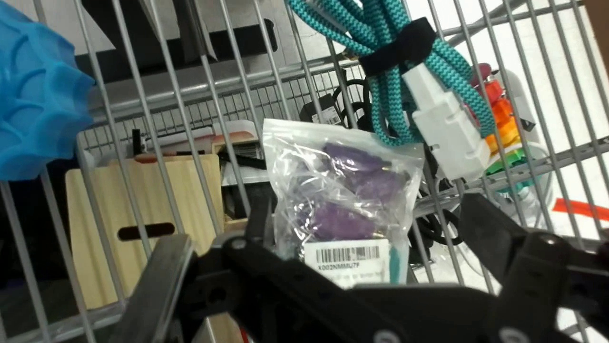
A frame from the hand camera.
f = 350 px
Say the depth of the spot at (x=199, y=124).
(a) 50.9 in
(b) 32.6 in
b
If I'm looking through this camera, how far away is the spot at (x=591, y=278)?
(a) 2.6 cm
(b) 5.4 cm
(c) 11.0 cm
c
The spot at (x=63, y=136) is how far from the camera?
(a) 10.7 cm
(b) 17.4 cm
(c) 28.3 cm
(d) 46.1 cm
b
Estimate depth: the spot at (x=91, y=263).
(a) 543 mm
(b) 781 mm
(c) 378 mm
c
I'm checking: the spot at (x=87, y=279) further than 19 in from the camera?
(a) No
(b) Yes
a
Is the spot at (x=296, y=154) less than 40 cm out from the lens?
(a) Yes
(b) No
a
